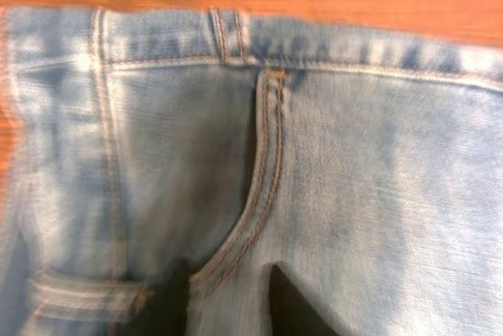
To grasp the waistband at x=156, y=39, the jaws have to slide left.
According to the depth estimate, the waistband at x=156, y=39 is 0.133 m from the camera.
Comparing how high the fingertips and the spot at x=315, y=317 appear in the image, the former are higher.
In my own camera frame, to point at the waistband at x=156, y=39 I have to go up.
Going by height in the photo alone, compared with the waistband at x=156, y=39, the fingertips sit lower.
